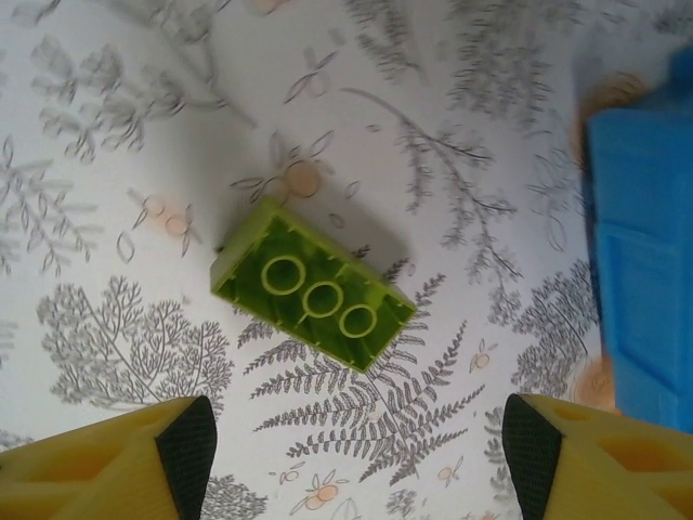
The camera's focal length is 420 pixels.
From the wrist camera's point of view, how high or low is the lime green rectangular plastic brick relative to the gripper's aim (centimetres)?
The lime green rectangular plastic brick is 1.1 centimeters up.
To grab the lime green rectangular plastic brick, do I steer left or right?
Left.
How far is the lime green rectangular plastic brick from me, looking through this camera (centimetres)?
13.3 centimeters or so.
